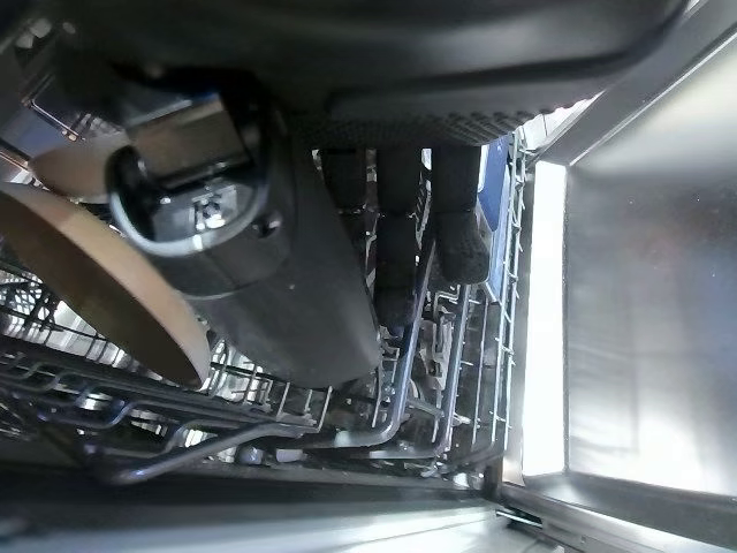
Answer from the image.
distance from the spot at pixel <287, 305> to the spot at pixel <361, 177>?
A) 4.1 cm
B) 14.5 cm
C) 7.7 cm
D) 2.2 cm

C

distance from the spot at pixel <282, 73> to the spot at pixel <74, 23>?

2.4 cm

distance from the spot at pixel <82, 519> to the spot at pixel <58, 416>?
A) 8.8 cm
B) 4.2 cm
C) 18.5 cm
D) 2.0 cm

A

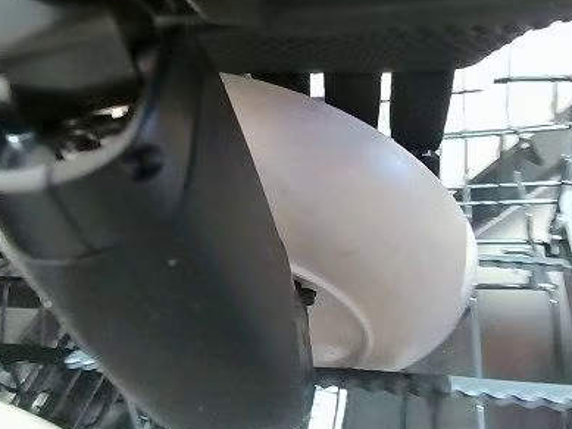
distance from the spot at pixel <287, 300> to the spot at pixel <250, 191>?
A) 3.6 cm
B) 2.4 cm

B

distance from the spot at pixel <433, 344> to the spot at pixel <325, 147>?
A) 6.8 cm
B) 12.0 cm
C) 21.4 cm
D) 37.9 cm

A

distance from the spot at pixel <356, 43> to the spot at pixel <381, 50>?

0.6 cm

